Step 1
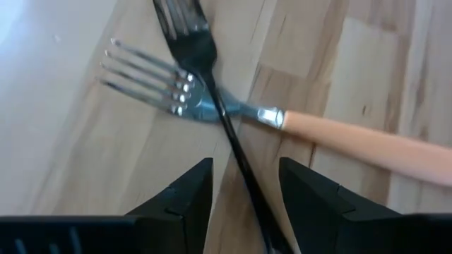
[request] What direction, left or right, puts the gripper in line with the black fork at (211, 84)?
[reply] left
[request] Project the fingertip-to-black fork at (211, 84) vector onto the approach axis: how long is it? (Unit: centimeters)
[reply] about 3.1 centimeters
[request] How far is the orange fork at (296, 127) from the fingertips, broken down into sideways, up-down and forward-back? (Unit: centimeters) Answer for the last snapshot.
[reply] right 2.6 centimeters, up 1.5 centimeters, forward 1.7 centimeters
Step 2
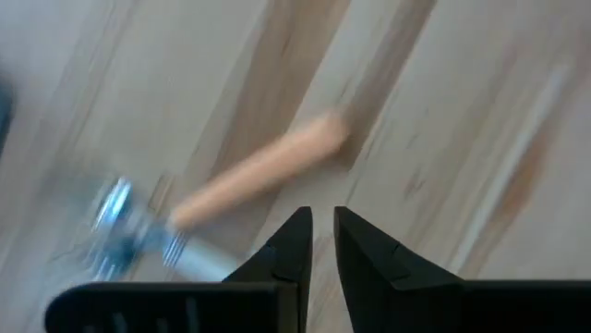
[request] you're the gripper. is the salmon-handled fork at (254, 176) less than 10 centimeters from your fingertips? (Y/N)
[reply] Y
